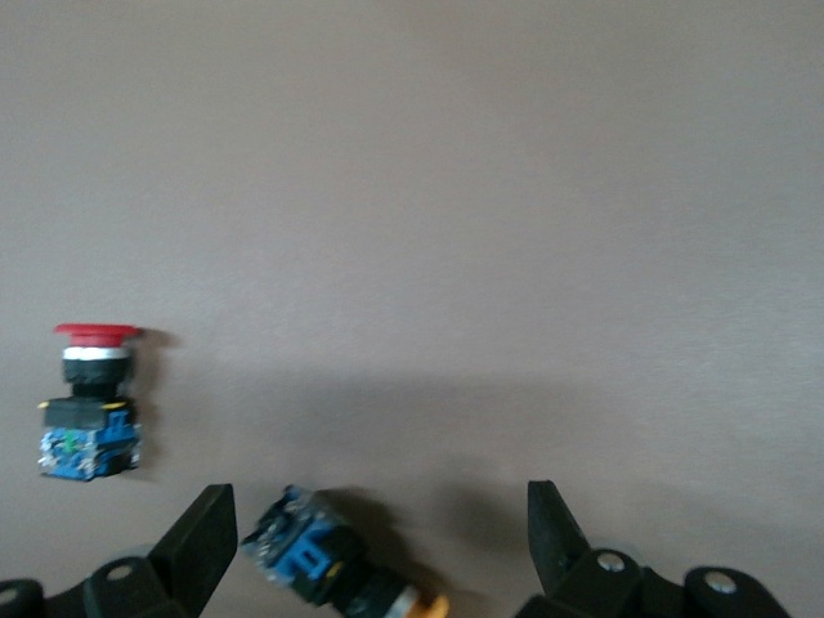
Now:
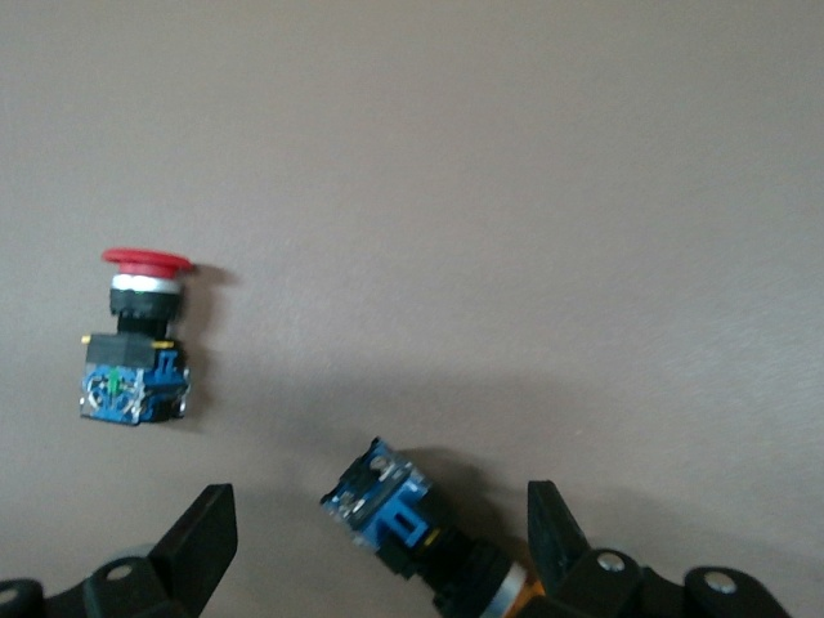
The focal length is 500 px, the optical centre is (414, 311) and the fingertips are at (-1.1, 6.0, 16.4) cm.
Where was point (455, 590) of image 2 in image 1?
[353, 613]
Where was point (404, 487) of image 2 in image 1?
[311, 527]
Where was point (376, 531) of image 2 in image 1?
[288, 566]
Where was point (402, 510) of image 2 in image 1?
[309, 547]
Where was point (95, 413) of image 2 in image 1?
[53, 472]
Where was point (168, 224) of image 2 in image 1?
[117, 294]
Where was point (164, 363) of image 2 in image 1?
[114, 422]
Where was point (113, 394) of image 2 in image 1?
[69, 453]
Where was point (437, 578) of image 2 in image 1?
[340, 604]
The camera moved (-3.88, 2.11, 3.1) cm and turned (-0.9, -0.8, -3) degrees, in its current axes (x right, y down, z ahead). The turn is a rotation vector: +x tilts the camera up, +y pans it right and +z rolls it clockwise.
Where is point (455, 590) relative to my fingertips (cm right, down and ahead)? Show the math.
Same point in image 1: (353, 613)
Lens distortion: small
Without the rotation = (353, 613) rotated by (0.9, 0.8, 3) degrees = (345, 598)
Parallax in x = 345 - 455 = -110 px
Pixels from centre = 345 - 414 = -69 px
Depth = (focal length * move right - pixels from centre * move ahead) / parallax = (500 * (-3.88) - (-69) * 3.1) / (-110) = (-1940 - (-213.9)) / (-110) = -1726.1 / (-110) = 15.7 cm
Right of the camera = (x - centre x) * depth / focal length = (455 - 414) * 15.7 / 500 = 1.3 cm
Down from the camera = (y - centre y) * depth / focal length = (590 - 311) * 15.7 / 500 = 8.8 cm
Offset = (right, down, depth) - fingertips = (1.3, 8.8, 15.7) - (-1.1, 6.0, 16.4) = (2.4, 2.8, -0.7) cm
Between the fingers? no
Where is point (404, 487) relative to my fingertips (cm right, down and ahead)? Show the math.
Same point in image 1: (311, 527)
Lens distortion: small
Without the rotation = (311, 527) rotated by (0.9, 0.8, 3) degrees = (308, 512)
Parallax in x = 308 - 404 = -96 px
Pixels from centre = 308 - 414 = -106 px
Depth = (focal length * move right - pixels from centre * move ahead) / parallax = (500 * (-3.88) - (-106) * 3.1) / (-96) = (-1940 - (-328.6)) / (-96) = -1611.4 / (-96) = 16.8 cm
Right of the camera = (x - centre x) * depth / focal length = (404 - 414) * 16.8 / 500 = -0.3 cm
Down from the camera = (y - centre y) * depth / focal length = (487 - 311) * 16.8 / 500 = 5.9 cm
Offset = (right, down, depth) - fingertips = (-0.3, 5.9, 16.8) - (-1.1, 6.0, 16.4) = (0.8, -0.1, 0.4) cm
Between the fingers? yes
